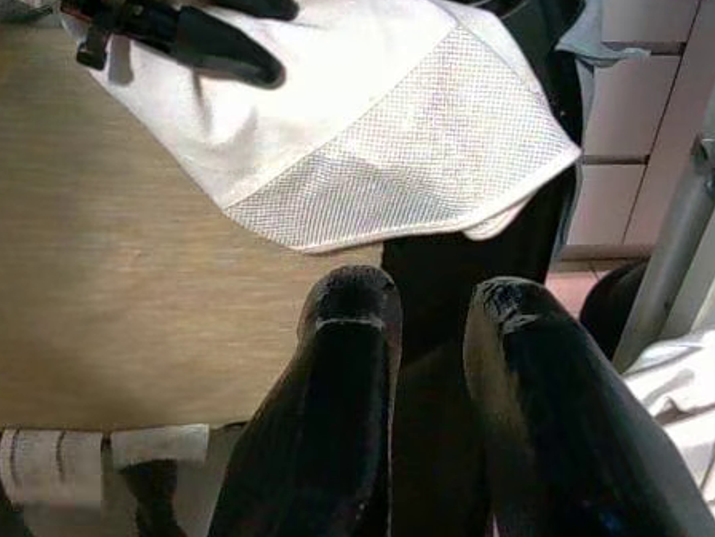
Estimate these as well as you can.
<question>Tell me the distance from the viewpoint to the point at <479, 358>.</question>
<answer>9.3 cm</answer>
<question>Tell me the distance from the viewpoint to the point at <380, 75>.</question>
<answer>33.7 cm</answer>
<question>Tell me the distance from the viewpoint to the point at <58, 499>.</question>
<answer>52.0 cm</answer>
